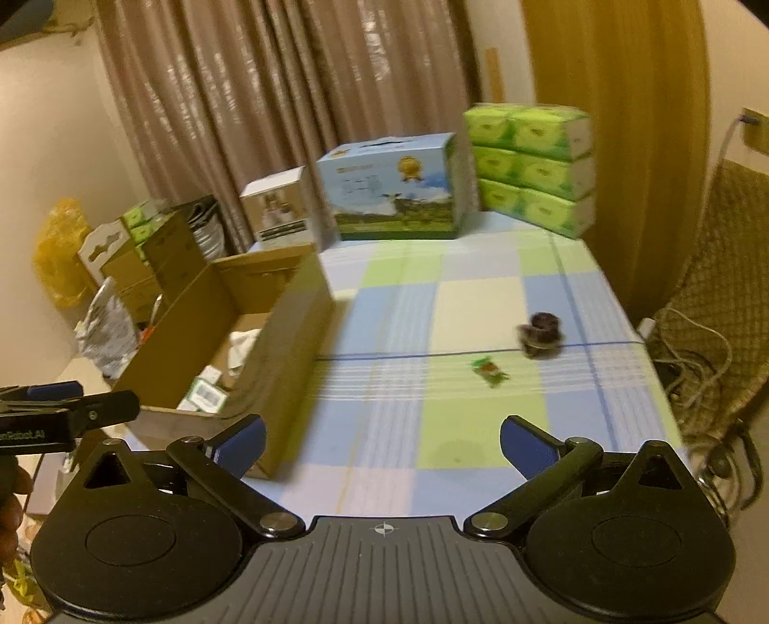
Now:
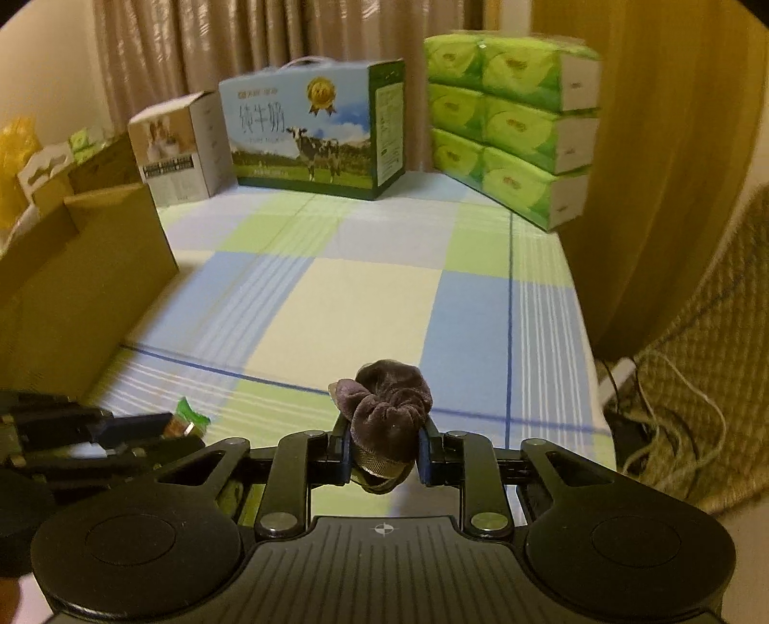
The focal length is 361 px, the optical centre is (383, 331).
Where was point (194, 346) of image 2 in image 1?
[384, 346]
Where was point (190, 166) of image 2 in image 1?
[303, 228]
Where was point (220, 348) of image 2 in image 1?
[405, 344]
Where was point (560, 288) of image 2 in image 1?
[592, 273]
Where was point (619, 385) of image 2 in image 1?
[646, 337]
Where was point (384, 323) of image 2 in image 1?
[501, 311]
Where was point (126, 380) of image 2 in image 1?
[337, 378]
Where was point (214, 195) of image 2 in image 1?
[325, 249]
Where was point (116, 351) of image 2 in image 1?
[314, 364]
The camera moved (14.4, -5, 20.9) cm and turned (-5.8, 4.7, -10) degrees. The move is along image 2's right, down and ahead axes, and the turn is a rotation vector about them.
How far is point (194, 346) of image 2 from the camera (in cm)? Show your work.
Same point in image 1: (384, 346)
Lens distortion: too large to triangulate
Depth by eye ≈ 32.0 cm
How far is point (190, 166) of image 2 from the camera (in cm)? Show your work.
Same point in image 1: (303, 228)
Lens distortion: too large to triangulate
Depth by eye ≈ 50.2 cm
